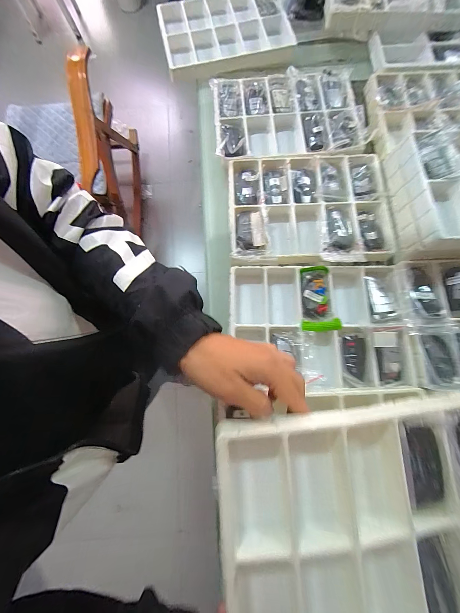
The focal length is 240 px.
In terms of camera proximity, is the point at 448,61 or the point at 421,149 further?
the point at 448,61

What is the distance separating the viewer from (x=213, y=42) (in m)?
0.469

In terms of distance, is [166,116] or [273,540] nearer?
[273,540]

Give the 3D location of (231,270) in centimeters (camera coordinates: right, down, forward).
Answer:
(0.2, -5.2, 34.5)

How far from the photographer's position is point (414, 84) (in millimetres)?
412

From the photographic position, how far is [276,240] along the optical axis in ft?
1.239

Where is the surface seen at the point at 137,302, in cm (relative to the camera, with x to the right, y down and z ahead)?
(-7.9, -0.3, 20.3)

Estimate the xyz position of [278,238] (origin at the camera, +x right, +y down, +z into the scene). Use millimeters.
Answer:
(76, -108, 378)

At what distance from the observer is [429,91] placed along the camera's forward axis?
16.20 inches

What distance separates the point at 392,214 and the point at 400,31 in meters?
0.368

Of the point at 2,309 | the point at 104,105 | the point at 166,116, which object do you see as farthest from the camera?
the point at 166,116

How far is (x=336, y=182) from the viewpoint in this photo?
1.222ft

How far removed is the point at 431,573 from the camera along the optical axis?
0.176 meters

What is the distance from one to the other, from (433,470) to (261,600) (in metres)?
0.170

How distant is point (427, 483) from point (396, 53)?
0.663 meters

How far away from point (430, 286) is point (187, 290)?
33.7 cm

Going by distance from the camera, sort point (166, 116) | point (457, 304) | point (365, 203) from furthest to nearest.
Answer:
point (166, 116) → point (365, 203) → point (457, 304)

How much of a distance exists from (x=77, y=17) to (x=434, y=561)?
2.840 meters

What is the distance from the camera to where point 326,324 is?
32.0cm

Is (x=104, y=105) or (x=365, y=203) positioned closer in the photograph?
(x=365, y=203)

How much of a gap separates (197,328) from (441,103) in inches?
22.07

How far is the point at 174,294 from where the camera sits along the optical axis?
0.669 feet

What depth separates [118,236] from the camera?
0.230 meters
